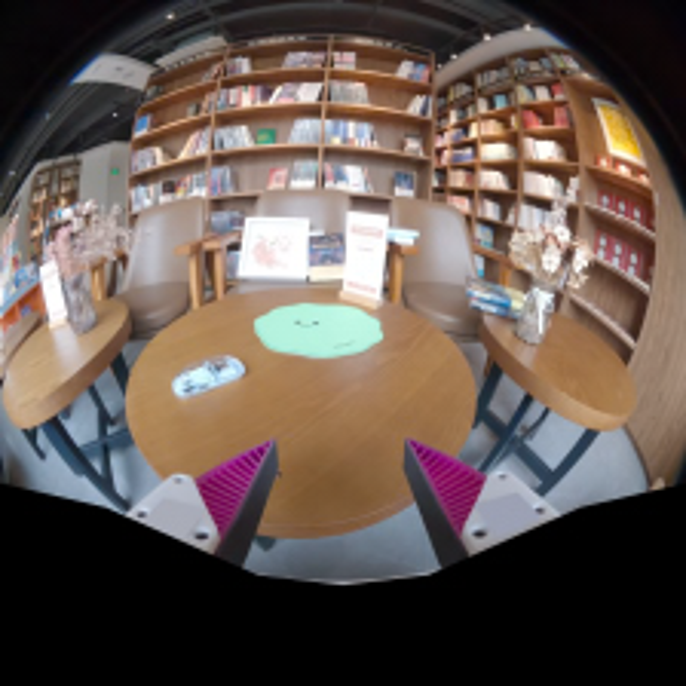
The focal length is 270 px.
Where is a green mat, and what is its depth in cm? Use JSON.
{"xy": [320, 329], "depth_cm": 51.9}
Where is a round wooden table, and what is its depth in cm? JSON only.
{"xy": [307, 414], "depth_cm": 32.7}
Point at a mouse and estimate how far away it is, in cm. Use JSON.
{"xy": [209, 378], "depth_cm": 34.7}
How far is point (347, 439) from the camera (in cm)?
29.7
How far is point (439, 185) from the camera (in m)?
3.531
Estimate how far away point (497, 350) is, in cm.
53.6
